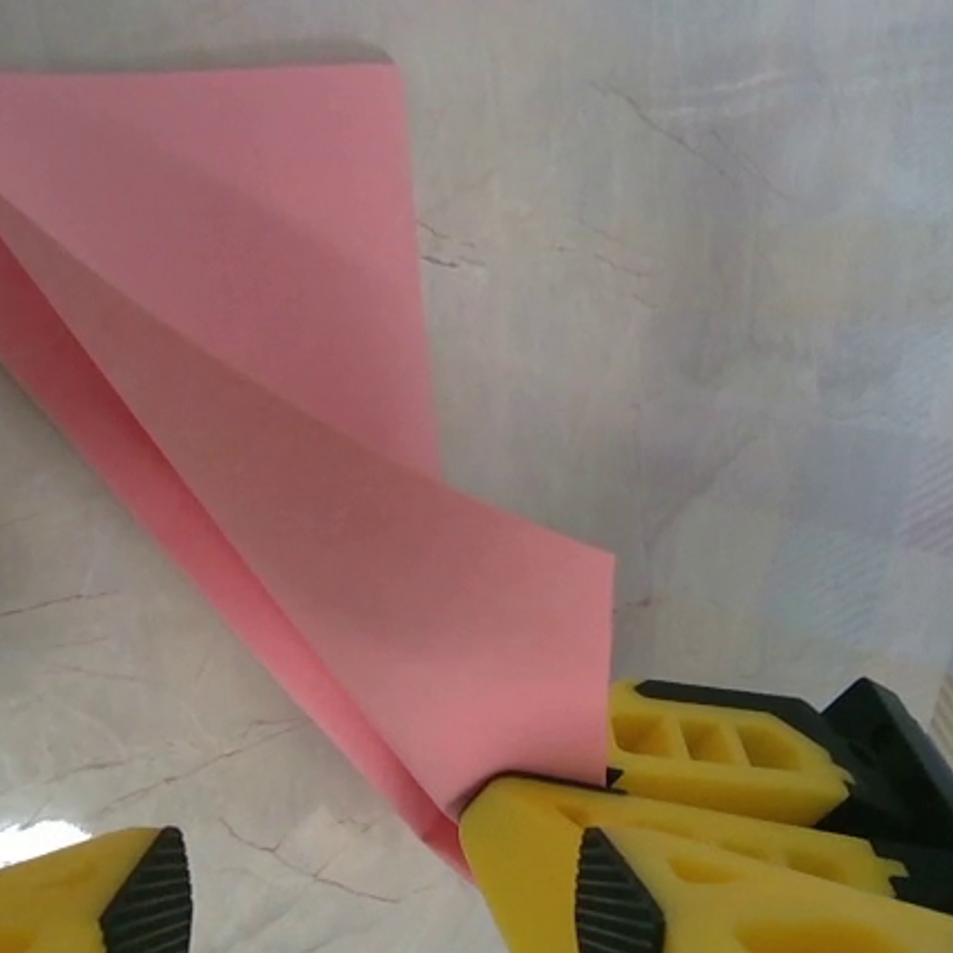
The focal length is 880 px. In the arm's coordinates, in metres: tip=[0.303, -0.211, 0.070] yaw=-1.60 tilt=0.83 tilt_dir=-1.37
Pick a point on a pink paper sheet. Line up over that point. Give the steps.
Pink paper sheet: pixel (180, 251)
Where the gripper would land: (117, 716)
Gap right in the picture ≈ 0.014 m
Gap up in the picture ≈ 0.063 m
Picture right, in the arm's axes = (cos(yaw), sin(yaw)) = (cos(-1.60), sin(-1.60)) = (-0.029, -1.000)
Picture up, in the arm's axes = (-sin(yaw), cos(yaw)) = (1.000, -0.029)
Move = gap right × picture right + gap up × picture up = 0.014 × (-0.029, -1.000) + 0.063 × (1.000, -0.029) = (0.063, -0.016) m
New position = tip + move = (0.303, -0.211) + (0.063, -0.016) = (0.366, -0.227) m
Length of the move = √(0.063² + (-0.016)²) = 0.065 m
Lined up before the move (within 0.02 m)? 0.065 ≥ 0.02, so no
